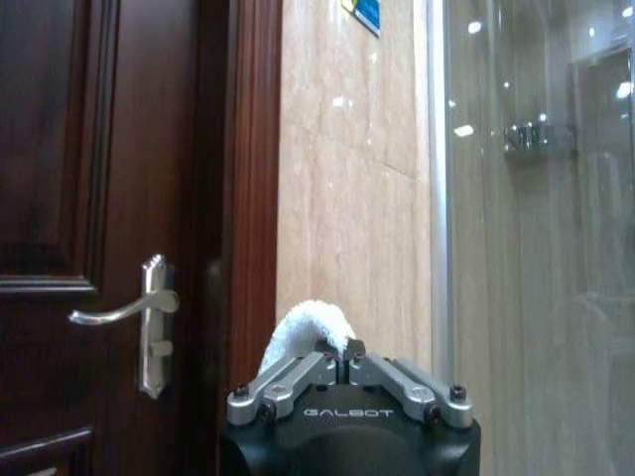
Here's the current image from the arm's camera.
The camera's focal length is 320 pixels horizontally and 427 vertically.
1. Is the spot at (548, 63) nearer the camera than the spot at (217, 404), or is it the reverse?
The spot at (217, 404)
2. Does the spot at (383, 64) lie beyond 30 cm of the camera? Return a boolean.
True
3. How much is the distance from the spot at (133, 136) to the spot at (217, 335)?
22.5 cm
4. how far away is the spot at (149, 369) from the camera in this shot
41.2 cm
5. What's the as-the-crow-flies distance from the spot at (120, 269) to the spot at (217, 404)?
17.7 cm
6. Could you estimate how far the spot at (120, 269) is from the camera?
40.4 cm
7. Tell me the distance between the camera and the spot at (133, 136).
42.0 cm
